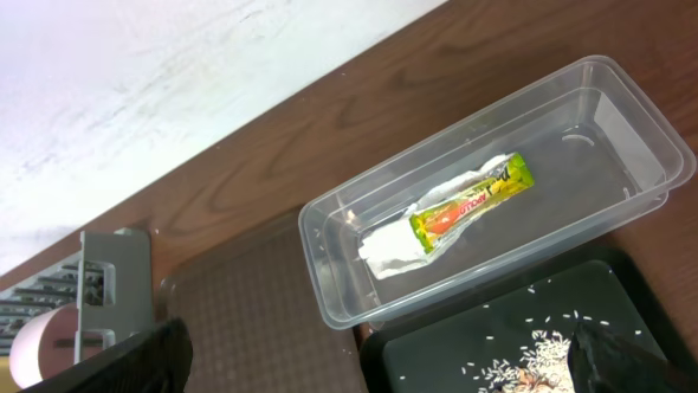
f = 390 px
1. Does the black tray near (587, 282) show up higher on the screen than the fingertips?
yes
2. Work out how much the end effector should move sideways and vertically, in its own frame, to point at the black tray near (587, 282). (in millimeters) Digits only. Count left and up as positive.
(-202, -142)
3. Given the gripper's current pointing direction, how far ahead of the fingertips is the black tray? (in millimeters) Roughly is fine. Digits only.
235
